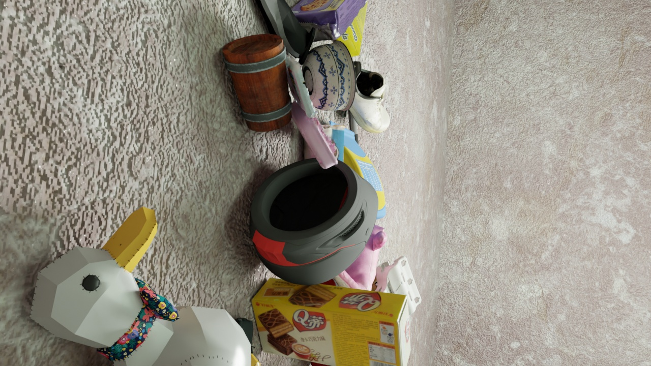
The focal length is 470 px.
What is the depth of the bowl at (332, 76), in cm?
76.9
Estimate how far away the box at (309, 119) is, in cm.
70.5
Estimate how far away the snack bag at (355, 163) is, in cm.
98.3
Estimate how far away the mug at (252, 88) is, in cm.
64.9
